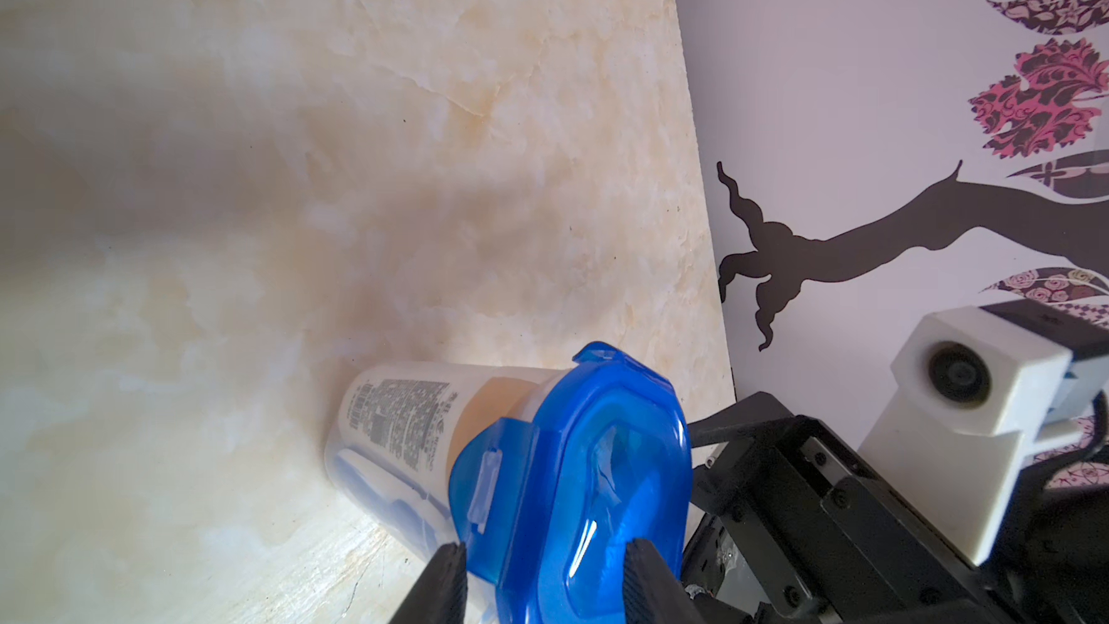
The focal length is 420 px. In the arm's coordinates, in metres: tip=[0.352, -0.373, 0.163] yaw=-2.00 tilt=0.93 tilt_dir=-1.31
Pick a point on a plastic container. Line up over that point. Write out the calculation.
Plastic container: pixel (391, 495)
Where the gripper would land: (536, 564)
Offset right in the picture ≈ 0.003 m
Offset up in the picture ≈ -0.001 m
Picture right, in the arm's axes = (cos(yaw), sin(yaw)) = (cos(-2.00), sin(-2.00)) = (-0.416, -0.909)
Picture up, in the arm's axes = (-sin(yaw), cos(yaw)) = (0.909, -0.416)
Move = offset right * picture right + offset up * picture up = 0.003 * (-0.416, -0.909) + (-0.001) * (0.909, -0.416) = (-0.002, -0.002) m
Target = tip + move = (0.352, -0.373) + (-0.002, -0.002) = (0.350, -0.375) m
Length of the move = sqrt((-0.002)^2 + (-0.002)^2) = 0.003 m
Lined up to begin with (within 0.02 m)? 0.003 < 0.02, so yes
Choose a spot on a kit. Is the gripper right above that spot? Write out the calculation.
Kit: pixel (391, 417)
Where the gripper would land: (536, 564)
Offset right in the picture ≈ 0.005 m (measured parallel to the ground, though from here the point appears left of the landing spot)
Offset up in the picture ≈ 0.024 m
Picture right, in the arm's axes = (cos(yaw), sin(yaw)) = (cos(-2.00), sin(-2.00)) = (-0.416, -0.909)
Picture up, in the arm's axes = (-sin(yaw), cos(yaw)) = (0.909, -0.416)
Move = offset right * picture right + offset up * picture up = 0.005 * (-0.416, -0.909) + 0.024 * (0.909, -0.416) = (0.020, -0.015) m
Target = tip + move = (0.352, -0.373) + (0.020, -0.015) = (0.372, -0.388) m
Length of the move = sqrt(0.020^2 + (-0.015)^2) = 0.025 m
Lined up (within 0.02 m)? 0.025 >= 0.02, so no
